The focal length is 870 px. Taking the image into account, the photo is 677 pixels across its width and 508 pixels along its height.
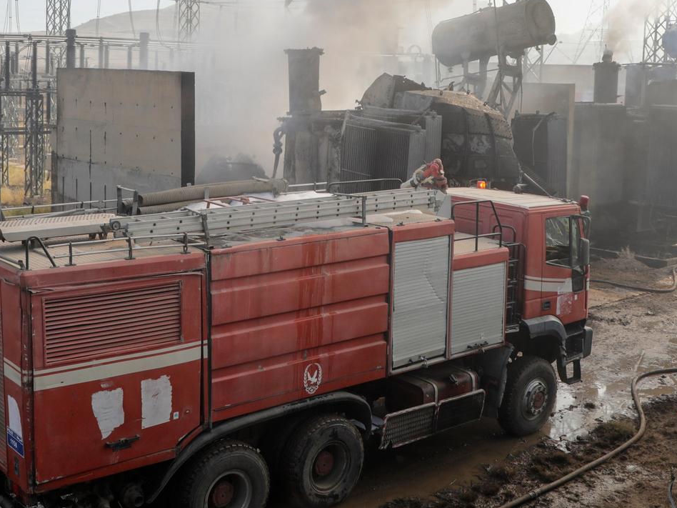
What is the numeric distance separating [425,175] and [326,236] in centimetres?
263

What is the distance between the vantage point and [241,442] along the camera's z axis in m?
6.94

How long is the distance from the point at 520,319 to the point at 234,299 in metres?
3.91

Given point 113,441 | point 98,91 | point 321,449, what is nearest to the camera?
point 113,441

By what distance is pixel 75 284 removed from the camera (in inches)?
225

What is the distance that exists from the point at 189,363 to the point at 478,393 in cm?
351

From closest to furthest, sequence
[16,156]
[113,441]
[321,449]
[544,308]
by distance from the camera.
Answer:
[113,441] → [321,449] → [544,308] → [16,156]

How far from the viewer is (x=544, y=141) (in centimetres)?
1964

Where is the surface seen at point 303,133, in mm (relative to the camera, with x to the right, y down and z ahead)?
(-725, -2465, 17852)

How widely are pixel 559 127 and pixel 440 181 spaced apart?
1120 cm

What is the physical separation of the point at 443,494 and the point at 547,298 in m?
2.65

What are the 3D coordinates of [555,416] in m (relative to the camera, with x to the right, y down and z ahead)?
(2.54, 1.91, 10.54)

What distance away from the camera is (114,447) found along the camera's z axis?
235 inches

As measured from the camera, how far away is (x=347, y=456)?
7780mm

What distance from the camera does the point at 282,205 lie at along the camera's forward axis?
729 cm

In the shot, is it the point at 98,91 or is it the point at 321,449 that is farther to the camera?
the point at 98,91

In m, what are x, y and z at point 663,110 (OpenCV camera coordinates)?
(8.05, -3.58, 22.46)

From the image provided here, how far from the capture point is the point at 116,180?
17.3 m

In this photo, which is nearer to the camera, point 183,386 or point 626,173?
point 183,386

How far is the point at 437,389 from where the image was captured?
328 inches

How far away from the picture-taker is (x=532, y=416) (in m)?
9.69

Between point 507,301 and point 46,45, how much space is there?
103ft
